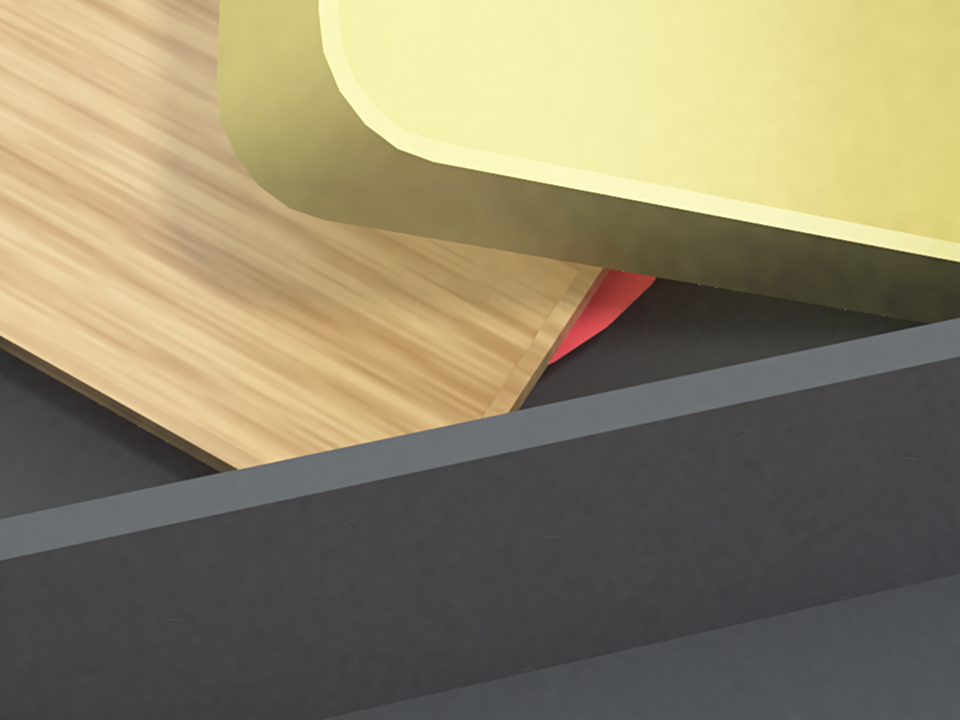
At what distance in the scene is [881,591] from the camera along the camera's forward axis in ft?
2.431

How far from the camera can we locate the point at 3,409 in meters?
0.755

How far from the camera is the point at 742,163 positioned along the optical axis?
741 millimetres

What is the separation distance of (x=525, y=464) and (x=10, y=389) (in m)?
0.246

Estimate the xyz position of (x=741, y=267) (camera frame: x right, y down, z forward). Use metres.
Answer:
(0.081, -0.029, 0.706)

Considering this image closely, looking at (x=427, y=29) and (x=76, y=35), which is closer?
(x=427, y=29)

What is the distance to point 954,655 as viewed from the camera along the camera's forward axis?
2.401 feet

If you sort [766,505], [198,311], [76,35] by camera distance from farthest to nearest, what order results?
1. [76,35]
2. [198,311]
3. [766,505]

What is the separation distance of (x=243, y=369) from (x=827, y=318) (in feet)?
0.666

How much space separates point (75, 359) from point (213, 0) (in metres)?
0.151

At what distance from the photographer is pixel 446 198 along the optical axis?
2.095ft

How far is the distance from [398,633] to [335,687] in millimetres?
39

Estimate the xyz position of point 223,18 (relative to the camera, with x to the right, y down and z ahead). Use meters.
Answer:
(-0.073, -0.098, 0.653)

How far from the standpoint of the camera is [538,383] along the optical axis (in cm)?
76.8

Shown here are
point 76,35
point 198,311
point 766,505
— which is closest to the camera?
point 766,505

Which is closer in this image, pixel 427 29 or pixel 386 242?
pixel 427 29

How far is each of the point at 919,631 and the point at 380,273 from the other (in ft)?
0.689

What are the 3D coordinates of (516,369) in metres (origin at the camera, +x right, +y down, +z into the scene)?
(0.012, 0.003, 0.726)

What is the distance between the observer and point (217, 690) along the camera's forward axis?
66.7 cm

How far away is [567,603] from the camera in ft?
2.220

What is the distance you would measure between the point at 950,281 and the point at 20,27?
0.329m

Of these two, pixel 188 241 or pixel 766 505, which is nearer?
pixel 766 505

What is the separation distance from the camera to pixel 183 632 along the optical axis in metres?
0.621
